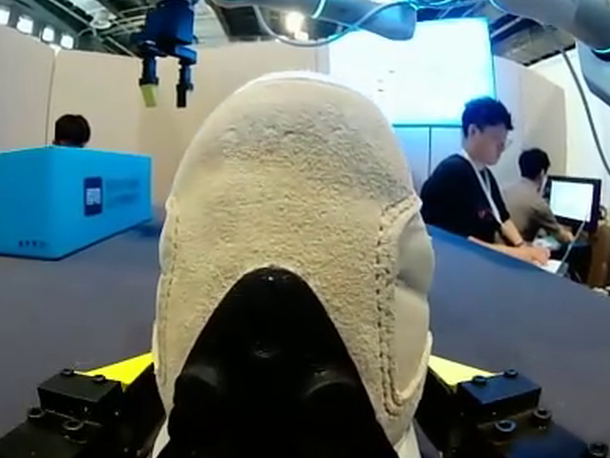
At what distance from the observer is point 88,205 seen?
1.325ft

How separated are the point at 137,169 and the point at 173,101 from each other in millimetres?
2178

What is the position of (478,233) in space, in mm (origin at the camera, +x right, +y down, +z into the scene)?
(734, 19, 1271)

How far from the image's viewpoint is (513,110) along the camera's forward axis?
2.028 metres

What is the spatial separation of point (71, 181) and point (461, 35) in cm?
191.7

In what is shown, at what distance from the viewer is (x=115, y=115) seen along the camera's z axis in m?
2.328

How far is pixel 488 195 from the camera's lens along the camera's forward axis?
128.2 cm

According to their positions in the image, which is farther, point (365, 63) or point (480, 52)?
point (365, 63)

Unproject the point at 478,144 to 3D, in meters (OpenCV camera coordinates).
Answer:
(0.711, -0.345, 1.195)

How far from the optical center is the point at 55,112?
75.14 inches

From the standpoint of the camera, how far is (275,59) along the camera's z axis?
2228 mm

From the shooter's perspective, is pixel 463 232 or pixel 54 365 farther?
pixel 463 232

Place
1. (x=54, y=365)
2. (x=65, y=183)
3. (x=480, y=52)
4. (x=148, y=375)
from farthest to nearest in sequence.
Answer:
(x=480, y=52) > (x=65, y=183) > (x=54, y=365) > (x=148, y=375)

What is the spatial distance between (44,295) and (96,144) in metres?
2.607

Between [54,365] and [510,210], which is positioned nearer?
[54,365]

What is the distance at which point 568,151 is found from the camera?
2.254 m

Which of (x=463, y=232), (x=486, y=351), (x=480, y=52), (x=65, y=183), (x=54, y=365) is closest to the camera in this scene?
(x=54, y=365)

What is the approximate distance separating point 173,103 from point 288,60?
0.990m

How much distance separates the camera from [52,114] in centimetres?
189.2

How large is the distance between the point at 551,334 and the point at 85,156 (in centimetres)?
56.1

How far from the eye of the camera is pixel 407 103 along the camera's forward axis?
1772 millimetres

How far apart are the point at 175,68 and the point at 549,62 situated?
151.96 inches

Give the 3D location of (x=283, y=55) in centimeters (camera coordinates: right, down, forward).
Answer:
(-14.7, -127.7, 221.9)
